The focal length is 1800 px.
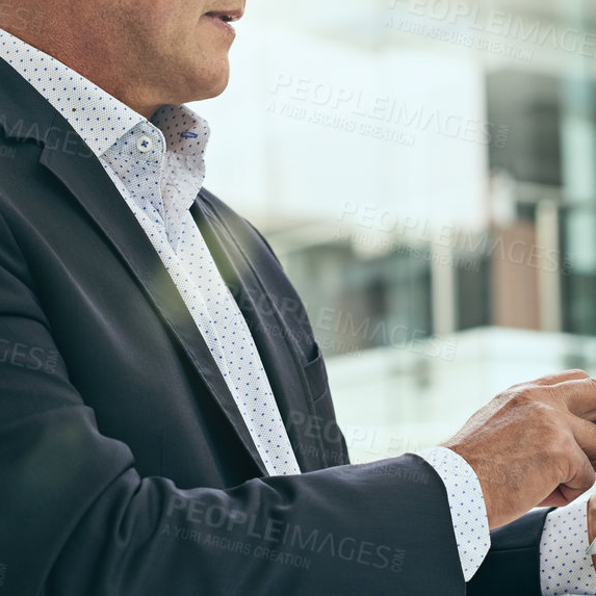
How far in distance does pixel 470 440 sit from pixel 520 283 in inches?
417

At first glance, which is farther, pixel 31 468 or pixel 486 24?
pixel 486 24

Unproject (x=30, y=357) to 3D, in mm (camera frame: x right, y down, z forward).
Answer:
(-193, 43, 1296)

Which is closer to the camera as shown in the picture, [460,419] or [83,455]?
[83,455]

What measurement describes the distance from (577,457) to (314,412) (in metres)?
0.35

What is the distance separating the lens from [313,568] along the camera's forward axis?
50.5 inches

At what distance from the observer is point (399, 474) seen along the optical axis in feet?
4.42

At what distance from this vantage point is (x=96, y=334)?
139 centimetres

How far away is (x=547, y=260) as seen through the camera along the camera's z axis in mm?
12175

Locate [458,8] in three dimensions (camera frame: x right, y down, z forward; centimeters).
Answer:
(105, -190, 1184)

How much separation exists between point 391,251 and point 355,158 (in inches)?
25.8

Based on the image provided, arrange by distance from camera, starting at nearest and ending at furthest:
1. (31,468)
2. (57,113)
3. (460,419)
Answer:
(31,468)
(57,113)
(460,419)

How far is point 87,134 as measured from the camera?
158 centimetres

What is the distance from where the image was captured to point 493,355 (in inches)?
447

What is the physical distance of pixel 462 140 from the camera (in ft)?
38.7

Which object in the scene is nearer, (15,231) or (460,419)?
(15,231)

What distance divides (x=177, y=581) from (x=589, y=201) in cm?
1158

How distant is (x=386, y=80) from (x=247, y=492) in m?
10.6

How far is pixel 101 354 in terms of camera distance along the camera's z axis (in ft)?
4.54

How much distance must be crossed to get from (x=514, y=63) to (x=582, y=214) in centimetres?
119

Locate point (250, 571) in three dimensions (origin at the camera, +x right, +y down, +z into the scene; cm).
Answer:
(-3, 19, 127)

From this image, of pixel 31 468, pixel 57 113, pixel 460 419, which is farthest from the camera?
pixel 460 419

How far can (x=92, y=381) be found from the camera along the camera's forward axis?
1379 millimetres
